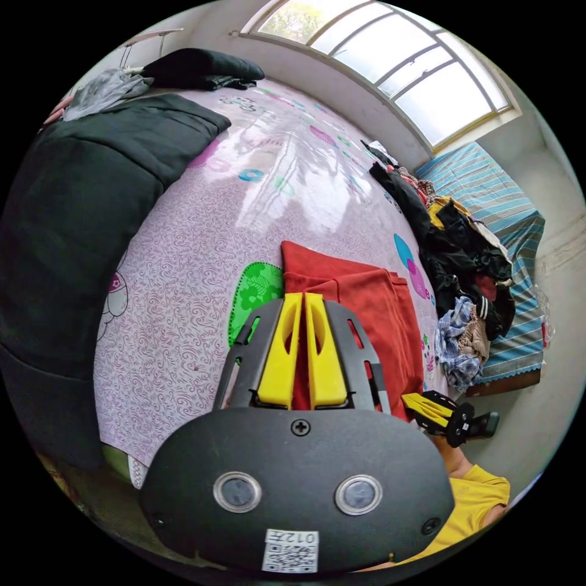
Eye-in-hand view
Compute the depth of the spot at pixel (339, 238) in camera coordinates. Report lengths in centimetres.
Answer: approx. 36.3cm
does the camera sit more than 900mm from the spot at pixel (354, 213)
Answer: no
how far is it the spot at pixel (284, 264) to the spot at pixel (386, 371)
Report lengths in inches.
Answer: approx. 10.0in
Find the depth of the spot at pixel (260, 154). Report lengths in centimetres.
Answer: approx. 32.1cm
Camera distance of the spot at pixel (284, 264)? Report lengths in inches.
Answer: approx. 9.6in
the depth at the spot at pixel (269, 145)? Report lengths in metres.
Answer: approx. 0.351m
